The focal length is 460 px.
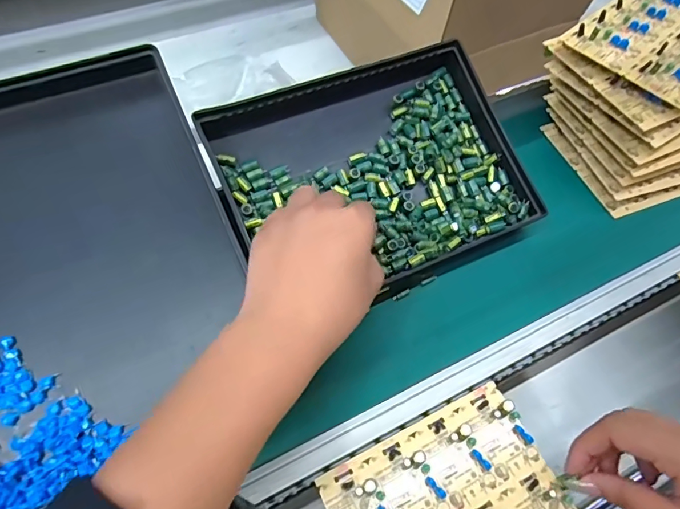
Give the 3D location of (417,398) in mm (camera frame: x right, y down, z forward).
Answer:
(56, 102, 323)

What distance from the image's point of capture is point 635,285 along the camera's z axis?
36.1 centimetres

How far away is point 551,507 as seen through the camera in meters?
0.280

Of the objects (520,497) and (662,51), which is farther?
(662,51)

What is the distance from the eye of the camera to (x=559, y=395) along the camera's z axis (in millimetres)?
419

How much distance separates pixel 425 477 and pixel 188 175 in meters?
0.272

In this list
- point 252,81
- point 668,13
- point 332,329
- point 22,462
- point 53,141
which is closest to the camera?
point 332,329

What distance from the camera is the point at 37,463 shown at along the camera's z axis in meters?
0.285

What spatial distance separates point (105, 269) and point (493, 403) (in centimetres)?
28.2

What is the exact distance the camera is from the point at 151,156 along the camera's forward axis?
355 mm

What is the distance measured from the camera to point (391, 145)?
370mm

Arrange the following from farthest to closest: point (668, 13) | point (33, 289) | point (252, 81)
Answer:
point (252, 81) → point (668, 13) → point (33, 289)

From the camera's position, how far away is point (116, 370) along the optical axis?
30.6 centimetres

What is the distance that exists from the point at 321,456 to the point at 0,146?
315mm

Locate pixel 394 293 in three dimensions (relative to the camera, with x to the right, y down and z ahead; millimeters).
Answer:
(42, 30, 345)

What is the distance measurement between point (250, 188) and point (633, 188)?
323mm

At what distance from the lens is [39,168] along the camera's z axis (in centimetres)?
33.9

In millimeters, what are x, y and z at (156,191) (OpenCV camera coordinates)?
(-135, -47, 348)

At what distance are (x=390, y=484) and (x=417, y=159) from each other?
9.31 inches

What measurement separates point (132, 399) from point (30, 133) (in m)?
0.209

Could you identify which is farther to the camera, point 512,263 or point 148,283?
point 512,263

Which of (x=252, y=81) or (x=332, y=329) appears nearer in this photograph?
(x=332, y=329)

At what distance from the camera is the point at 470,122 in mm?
384
